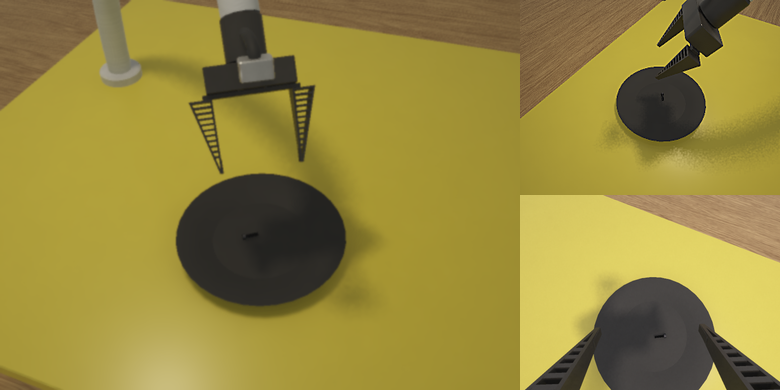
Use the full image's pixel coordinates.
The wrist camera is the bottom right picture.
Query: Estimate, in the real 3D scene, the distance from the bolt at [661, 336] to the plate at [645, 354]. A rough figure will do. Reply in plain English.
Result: Estimated: 2 inches.
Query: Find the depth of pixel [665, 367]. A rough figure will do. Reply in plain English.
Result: Maybe 11 inches.
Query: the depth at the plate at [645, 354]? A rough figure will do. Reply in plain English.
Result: It's 11 inches away.
